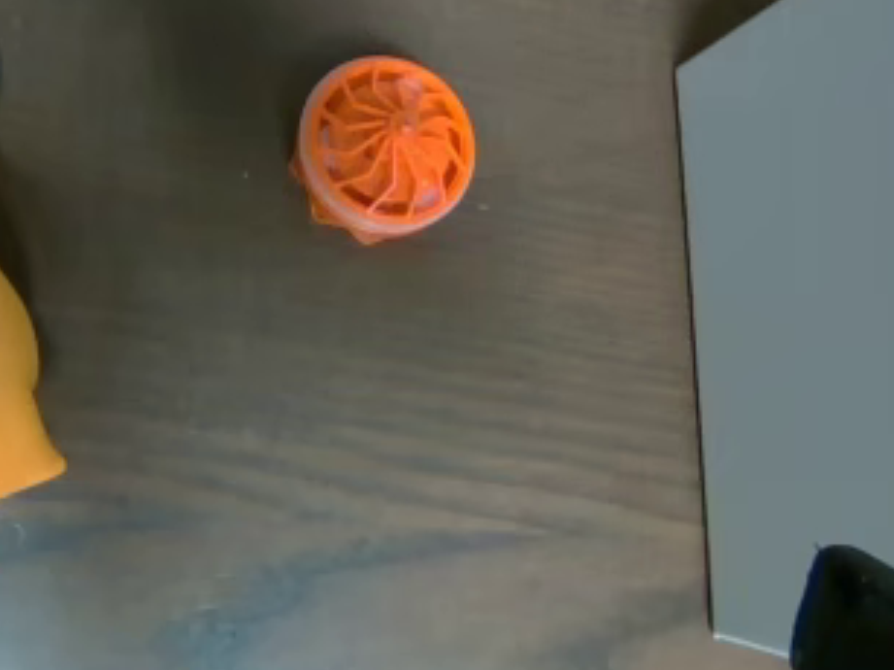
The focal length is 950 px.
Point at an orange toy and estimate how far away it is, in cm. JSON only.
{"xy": [382, 161], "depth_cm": 26.5}
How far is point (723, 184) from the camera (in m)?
0.30
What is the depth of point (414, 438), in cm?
27.9
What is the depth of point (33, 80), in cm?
27.2
